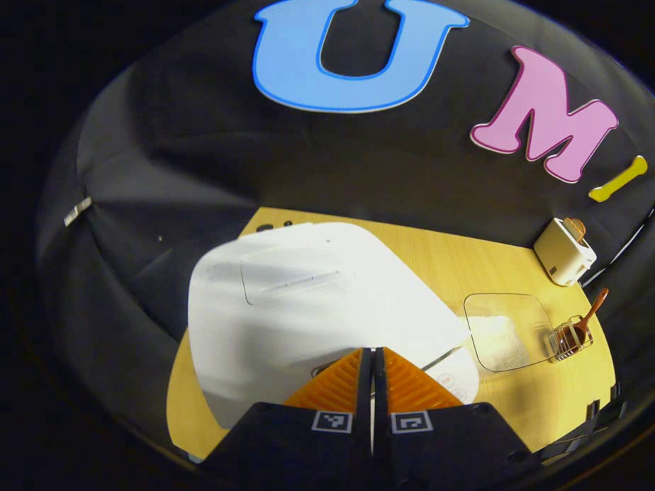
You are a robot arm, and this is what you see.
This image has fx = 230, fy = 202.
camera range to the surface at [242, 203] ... 22 inches
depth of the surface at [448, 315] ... 7 inches
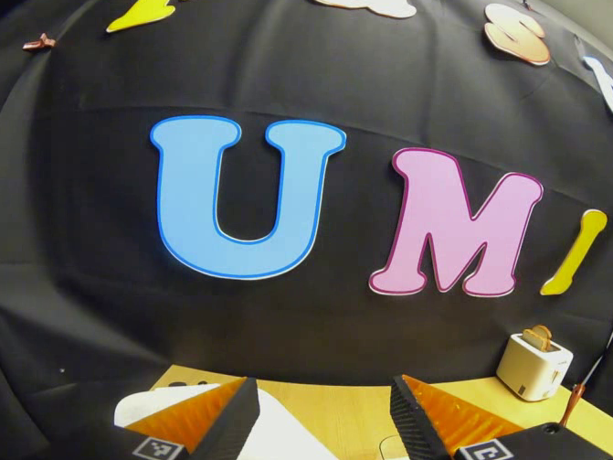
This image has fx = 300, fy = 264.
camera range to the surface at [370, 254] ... 20 inches
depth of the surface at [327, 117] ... 19 inches
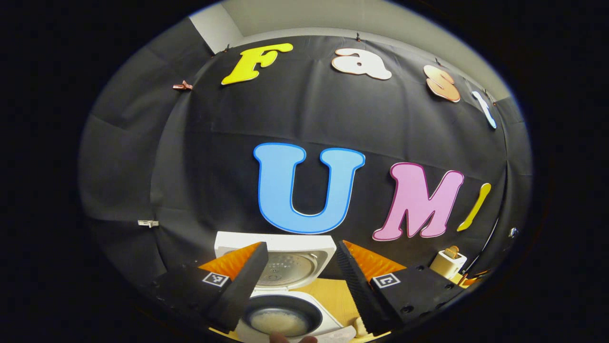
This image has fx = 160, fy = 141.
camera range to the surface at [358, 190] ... 17 inches
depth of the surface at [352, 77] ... 17 inches
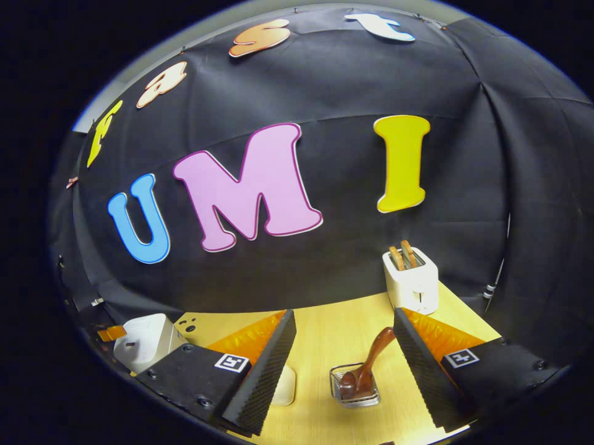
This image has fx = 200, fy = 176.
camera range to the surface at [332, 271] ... 22 inches
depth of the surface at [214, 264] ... 22 inches
